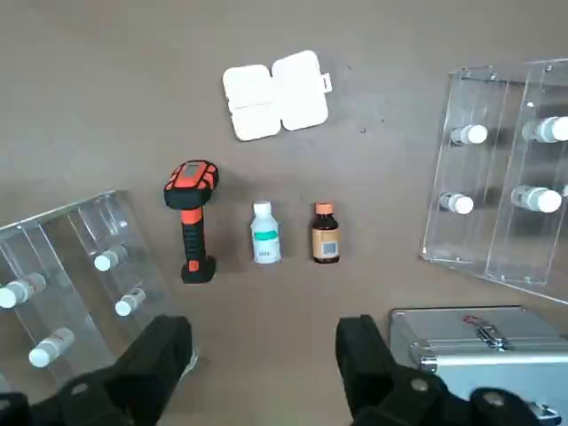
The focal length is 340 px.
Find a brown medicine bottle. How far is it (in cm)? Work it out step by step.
Pixel: (325, 233)
Edges: (326, 202), (326, 263)
Size in pixels = 263 - 202 = 61 px
Real size ≈ 10.0 cm
Depth = focal length × real size / size in pixels = 340 × 10.0 / 61 = 55.7 cm
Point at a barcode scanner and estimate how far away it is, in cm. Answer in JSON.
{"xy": [193, 217], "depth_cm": 51.8}
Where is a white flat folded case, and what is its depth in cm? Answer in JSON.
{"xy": [274, 93], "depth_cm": 54.1}
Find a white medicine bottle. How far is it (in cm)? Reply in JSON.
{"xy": [264, 233], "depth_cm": 55.9}
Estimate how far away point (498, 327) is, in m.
0.54
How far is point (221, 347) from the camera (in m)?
0.65
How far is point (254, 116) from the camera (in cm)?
54.0
